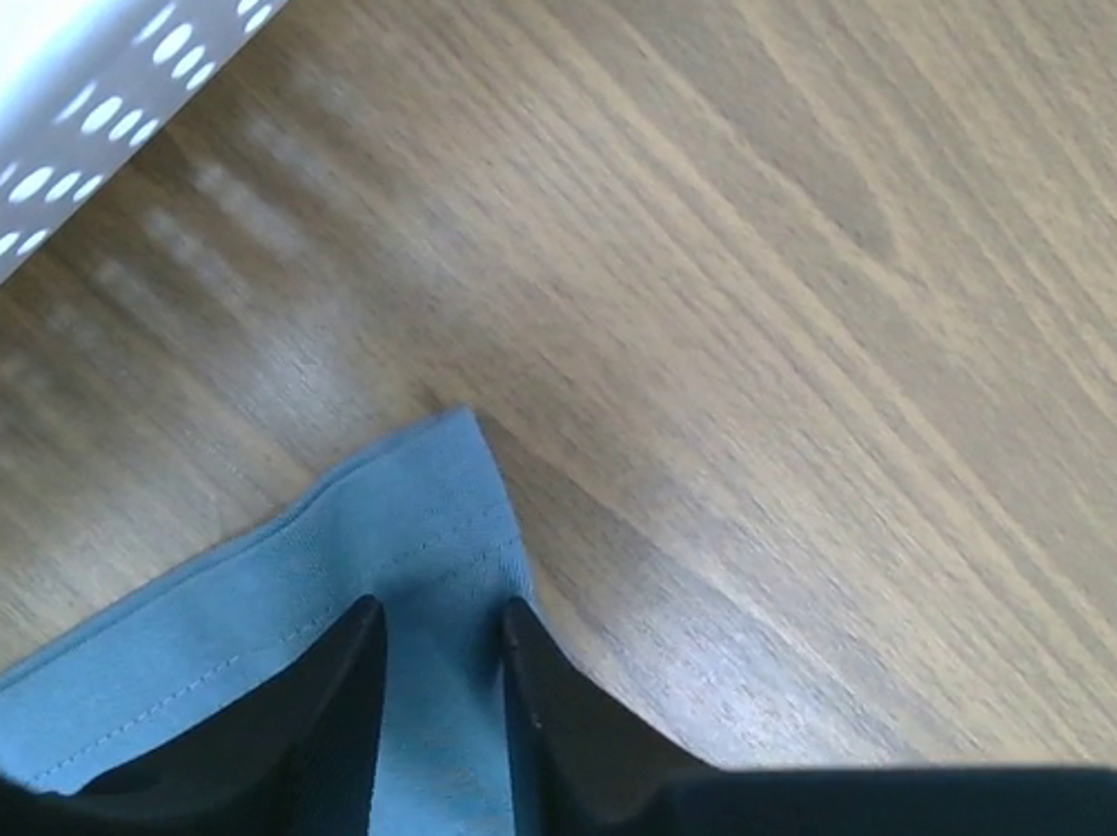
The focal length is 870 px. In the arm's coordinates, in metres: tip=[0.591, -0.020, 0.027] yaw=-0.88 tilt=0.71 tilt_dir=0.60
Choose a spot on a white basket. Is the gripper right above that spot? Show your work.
White basket: at (16, 83)
Going straight down, the gripper lands at: (437, 614)
Offset right in the image ≈ -0.029 m
Offset up in the image ≈ 0.061 m
Image right, in the arm's axes = (cos(yaw), sin(yaw)) = (cos(-0.88), sin(-0.88)) = (0.637, -0.771)
Image up, in the arm's axes = (-sin(yaw), cos(yaw)) = (0.771, 0.637)
Move = offset right · image right + offset up · image up = -0.029 · (0.637, -0.771) + 0.061 · (0.771, 0.637) = (0.029, 0.061) m
Goal = tip + move = (0.591, -0.020) + (0.029, 0.061) = (0.620, 0.041) m
Distance to move = √(0.029² + 0.061²) = 0.068 m
Lined up (within 0.02 m)? 0.068 ≥ 0.02, so no
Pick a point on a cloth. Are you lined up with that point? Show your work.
Cloth: at (412, 528)
Going straight down, the gripper lands at: (437, 614)
Offset right in the image ≈ -0.004 m
Offset up in the image ≈ 0.016 m
Image right, in the arm's axes = (cos(yaw), sin(yaw)) = (cos(-0.88), sin(-0.88)) = (0.637, -0.771)
Image up, in the arm's axes = (-sin(yaw), cos(yaw)) = (0.771, 0.637)
Move = offset right · image right + offset up · image up = -0.004 · (0.637, -0.771) + 0.016 · (0.771, 0.637) = (0.010, 0.013) m
Goal = tip + move = (0.591, -0.020) + (0.010, 0.013) = (0.601, -0.007) m
Distance to move = √(0.010² + 0.013²) = 0.016 m
Lined up (within 0.02 m)? 0.016 < 0.02, so yes
